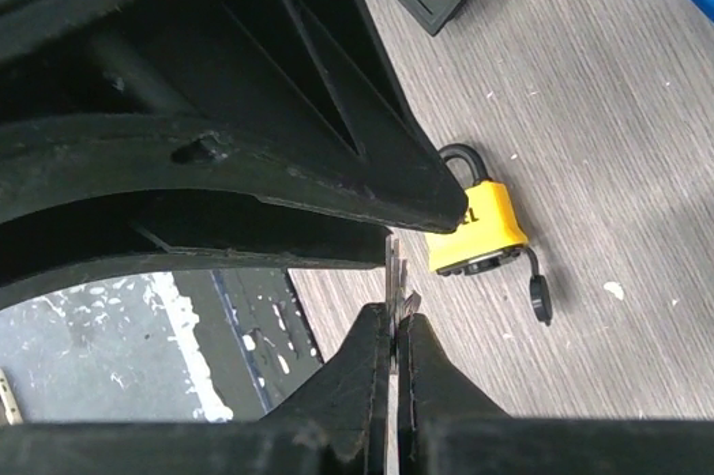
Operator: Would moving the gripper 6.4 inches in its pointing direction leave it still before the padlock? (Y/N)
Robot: N
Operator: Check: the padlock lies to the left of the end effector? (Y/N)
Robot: N
